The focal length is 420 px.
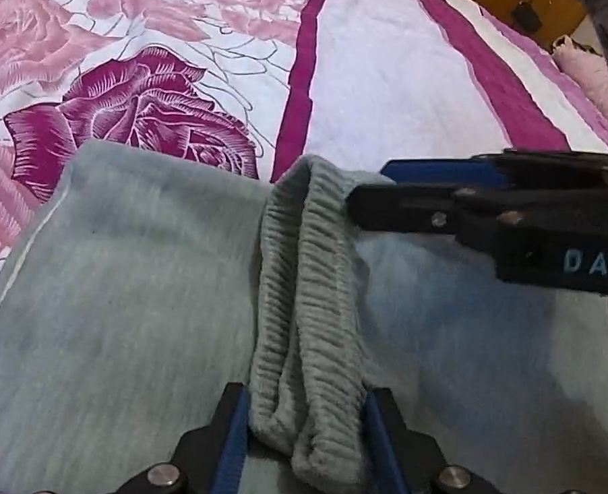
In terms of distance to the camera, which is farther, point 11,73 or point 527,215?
point 11,73

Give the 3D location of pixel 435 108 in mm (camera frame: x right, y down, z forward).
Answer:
(107, -115, 313)

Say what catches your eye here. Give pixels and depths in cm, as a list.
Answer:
- pants (108, 317): 11.6 cm

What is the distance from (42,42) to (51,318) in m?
0.17

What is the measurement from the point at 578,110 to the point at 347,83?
0.82 m

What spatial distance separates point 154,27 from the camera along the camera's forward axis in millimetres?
209

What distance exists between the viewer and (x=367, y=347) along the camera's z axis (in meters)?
0.14

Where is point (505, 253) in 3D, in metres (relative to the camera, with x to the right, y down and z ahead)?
(0.051, 0.001, 0.097)

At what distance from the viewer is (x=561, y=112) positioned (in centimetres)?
62.5

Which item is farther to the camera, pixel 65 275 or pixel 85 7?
pixel 85 7

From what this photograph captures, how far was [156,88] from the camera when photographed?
18.6cm

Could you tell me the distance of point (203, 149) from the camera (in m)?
0.18

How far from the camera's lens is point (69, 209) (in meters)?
0.14

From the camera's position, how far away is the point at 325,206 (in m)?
0.15

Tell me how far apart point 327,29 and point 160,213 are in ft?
0.86

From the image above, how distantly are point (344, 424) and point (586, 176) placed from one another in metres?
0.14

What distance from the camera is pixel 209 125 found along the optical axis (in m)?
0.19

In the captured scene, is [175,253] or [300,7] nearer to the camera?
[175,253]
